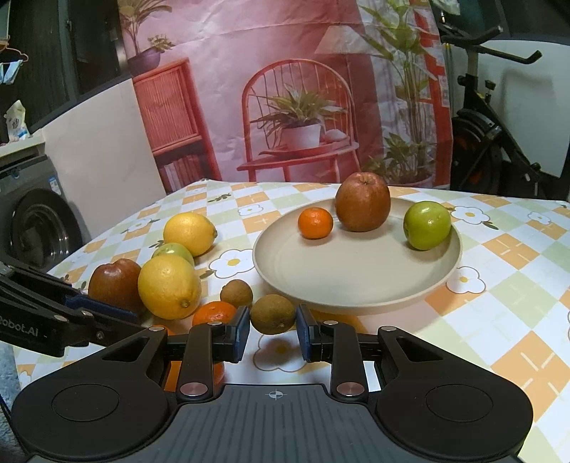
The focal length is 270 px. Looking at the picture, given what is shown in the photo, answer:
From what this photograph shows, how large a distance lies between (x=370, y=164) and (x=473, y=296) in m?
0.91

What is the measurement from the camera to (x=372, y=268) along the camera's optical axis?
22.6cm

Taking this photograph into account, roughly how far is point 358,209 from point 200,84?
768mm

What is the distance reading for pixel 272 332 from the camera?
0.479ft

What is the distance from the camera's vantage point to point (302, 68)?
2.492 feet

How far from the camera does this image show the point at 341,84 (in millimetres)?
802

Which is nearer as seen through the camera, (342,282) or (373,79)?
(342,282)

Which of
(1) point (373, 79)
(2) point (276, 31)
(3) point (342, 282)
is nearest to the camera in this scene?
(3) point (342, 282)

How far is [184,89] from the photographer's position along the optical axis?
732 mm

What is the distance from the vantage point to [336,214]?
284mm

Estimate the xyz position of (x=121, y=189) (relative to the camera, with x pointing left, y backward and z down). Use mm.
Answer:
(738, -1124, -292)

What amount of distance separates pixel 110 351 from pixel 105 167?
1314mm

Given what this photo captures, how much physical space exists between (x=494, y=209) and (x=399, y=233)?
177 millimetres

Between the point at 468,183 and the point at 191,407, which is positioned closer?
the point at 191,407

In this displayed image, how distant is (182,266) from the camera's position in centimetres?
21.0

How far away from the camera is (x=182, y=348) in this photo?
0.09 m

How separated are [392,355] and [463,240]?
0.23 metres

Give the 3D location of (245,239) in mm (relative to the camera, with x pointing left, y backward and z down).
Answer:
(35, -333, -13)

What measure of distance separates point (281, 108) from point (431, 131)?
0.66 metres

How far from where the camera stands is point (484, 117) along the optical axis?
767 millimetres

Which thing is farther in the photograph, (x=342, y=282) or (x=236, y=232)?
(x=236, y=232)

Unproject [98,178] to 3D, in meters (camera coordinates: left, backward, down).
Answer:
(0.857, -1.071, -0.349)

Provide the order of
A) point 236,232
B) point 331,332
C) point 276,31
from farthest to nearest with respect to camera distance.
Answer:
point 276,31 > point 236,232 > point 331,332
